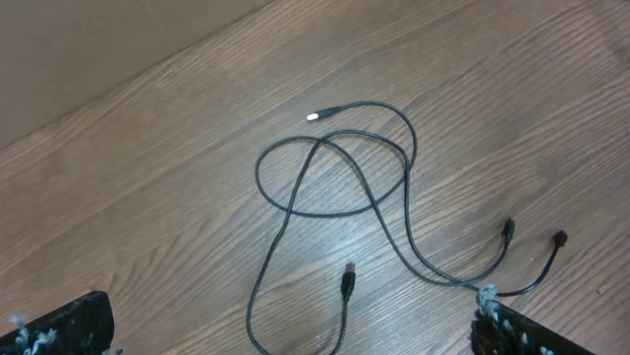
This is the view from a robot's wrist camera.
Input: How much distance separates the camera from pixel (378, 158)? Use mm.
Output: ~518 millimetres.
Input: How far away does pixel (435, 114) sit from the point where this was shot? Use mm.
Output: ~533 millimetres.
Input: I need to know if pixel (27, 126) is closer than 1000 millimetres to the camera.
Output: Yes.
